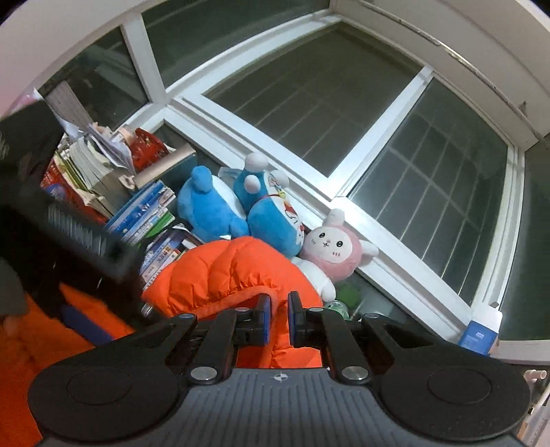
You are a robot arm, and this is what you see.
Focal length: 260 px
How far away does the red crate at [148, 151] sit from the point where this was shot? 21.3in
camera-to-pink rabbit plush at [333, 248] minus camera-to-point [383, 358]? 21.5in
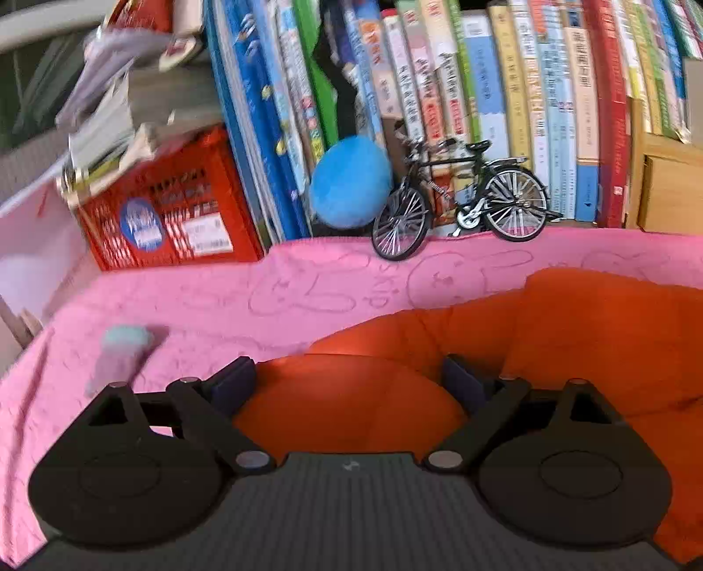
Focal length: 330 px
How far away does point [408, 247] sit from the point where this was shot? 9.9in
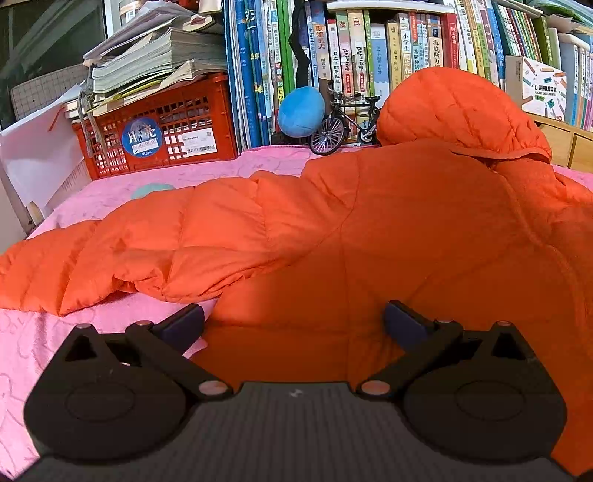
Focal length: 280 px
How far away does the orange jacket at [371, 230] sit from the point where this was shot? 6.8in
